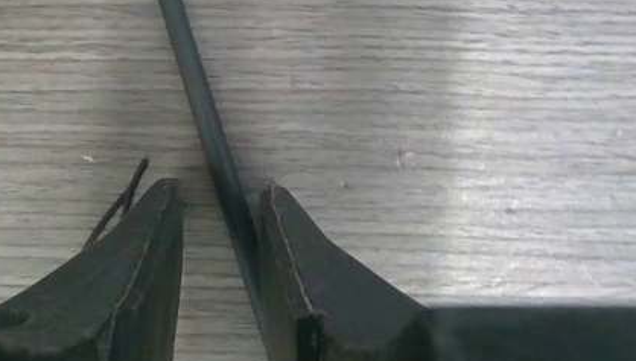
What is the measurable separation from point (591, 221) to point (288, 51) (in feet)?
0.256

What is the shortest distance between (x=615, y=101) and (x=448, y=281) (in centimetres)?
5.5

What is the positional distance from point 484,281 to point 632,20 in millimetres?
66

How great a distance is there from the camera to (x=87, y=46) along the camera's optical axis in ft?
0.472

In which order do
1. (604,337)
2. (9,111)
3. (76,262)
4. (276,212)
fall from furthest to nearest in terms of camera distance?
(9,111)
(276,212)
(76,262)
(604,337)

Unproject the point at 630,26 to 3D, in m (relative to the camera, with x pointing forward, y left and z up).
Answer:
(0.152, -0.068, 0.034)

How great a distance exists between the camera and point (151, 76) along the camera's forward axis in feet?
0.479

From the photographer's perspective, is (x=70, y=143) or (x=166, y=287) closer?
(x=166, y=287)

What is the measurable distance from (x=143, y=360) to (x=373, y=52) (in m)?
0.092

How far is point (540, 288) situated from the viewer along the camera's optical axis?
159mm

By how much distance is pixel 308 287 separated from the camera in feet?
0.292

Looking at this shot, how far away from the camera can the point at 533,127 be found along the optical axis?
154 mm

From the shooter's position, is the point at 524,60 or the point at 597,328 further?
the point at 524,60

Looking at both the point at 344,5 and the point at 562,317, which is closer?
the point at 562,317

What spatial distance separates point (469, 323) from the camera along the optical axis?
0.036 m

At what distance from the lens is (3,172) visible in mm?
146

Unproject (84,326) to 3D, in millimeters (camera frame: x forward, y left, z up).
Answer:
(70, 25, -16)

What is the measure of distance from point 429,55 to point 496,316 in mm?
120

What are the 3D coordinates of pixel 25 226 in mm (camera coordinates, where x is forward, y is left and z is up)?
(148, 69, -11)

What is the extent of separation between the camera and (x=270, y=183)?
0.151 m

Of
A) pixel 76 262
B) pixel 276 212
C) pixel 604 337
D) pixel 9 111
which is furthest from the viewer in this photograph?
pixel 9 111

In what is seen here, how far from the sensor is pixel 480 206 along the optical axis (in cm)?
15.5

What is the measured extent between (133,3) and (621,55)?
11.0cm
